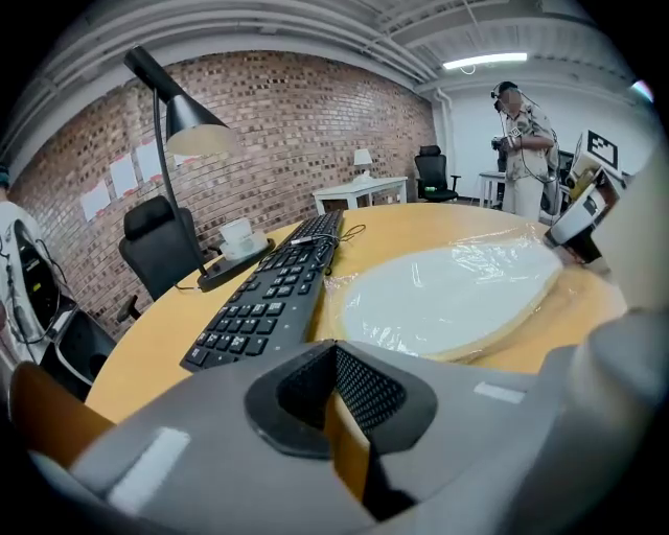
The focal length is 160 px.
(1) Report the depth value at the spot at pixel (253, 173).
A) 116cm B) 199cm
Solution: A
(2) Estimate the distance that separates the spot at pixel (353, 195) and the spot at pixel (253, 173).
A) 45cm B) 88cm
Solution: B
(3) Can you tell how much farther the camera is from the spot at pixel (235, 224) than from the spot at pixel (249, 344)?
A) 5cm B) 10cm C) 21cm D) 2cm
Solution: C
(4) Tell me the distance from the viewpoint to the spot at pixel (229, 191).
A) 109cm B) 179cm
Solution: A
